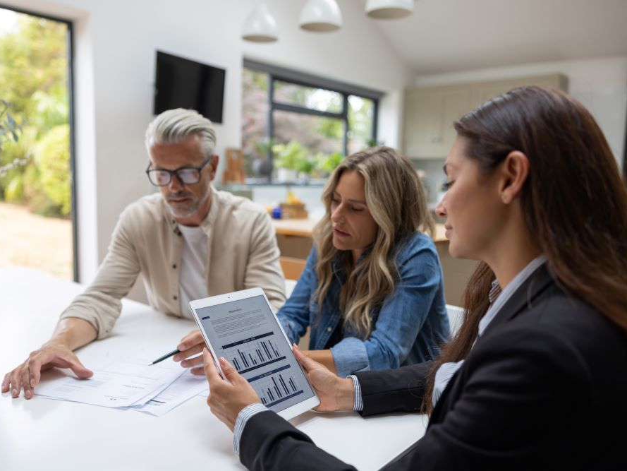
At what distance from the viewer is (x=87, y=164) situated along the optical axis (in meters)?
3.36

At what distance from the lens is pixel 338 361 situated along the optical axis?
3.97 feet

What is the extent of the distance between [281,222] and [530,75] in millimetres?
3899

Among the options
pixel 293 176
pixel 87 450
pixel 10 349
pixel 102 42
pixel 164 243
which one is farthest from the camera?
pixel 293 176

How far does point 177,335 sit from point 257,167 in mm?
3198

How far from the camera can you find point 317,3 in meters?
3.34

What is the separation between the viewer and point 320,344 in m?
1.48

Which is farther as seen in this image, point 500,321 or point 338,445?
point 338,445

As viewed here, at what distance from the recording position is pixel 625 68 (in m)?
5.44

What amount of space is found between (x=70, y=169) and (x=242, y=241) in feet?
7.29

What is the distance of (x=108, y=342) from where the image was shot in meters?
1.45

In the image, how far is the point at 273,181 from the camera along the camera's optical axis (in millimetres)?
5075

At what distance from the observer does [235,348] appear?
100 centimetres

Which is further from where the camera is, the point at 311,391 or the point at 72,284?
the point at 72,284

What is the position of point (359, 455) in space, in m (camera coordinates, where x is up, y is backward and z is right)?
(-0.39, -0.89, 0.08)

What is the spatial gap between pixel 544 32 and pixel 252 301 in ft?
18.1

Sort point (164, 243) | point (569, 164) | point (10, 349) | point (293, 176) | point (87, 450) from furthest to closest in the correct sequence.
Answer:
point (293, 176)
point (164, 243)
point (10, 349)
point (87, 450)
point (569, 164)

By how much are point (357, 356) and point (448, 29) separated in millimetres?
5370

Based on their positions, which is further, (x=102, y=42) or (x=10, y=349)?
(x=102, y=42)

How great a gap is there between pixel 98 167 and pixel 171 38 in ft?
3.81

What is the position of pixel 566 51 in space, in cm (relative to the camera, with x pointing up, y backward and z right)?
(204, -558, 281)

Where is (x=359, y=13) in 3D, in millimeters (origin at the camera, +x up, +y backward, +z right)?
(2531, -5676, 521)

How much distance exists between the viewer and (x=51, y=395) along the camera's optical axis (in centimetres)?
109
